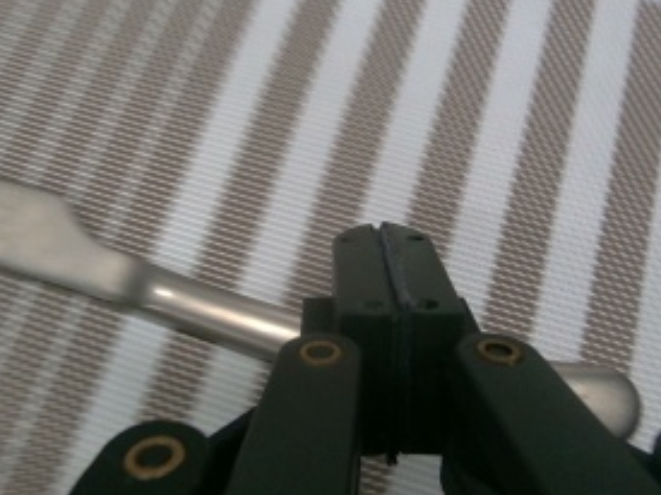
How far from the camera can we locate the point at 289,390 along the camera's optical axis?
0.064 metres

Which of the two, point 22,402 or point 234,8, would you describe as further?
point 234,8

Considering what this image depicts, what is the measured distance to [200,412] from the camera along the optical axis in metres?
0.115

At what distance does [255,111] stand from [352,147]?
27mm

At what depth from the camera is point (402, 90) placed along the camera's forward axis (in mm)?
136

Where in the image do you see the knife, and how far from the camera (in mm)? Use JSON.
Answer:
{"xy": [1, 222], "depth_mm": 127}

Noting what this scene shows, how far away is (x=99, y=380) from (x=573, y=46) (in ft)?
0.476

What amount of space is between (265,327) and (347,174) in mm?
42

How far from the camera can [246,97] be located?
136mm

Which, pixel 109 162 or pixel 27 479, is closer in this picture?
pixel 27 479

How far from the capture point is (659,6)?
0.141 meters

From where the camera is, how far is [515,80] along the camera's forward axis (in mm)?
136

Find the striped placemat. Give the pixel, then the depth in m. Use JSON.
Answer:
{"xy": [542, 130], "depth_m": 0.132}

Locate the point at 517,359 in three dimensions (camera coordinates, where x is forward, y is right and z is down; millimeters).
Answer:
(70, 25, 15)

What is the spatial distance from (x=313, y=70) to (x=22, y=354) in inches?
3.90

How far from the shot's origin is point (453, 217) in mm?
126

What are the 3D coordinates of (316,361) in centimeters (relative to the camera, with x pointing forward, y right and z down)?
(7.0, -0.2, 1.5)

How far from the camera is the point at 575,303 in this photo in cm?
12.0

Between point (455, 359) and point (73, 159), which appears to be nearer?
point (455, 359)
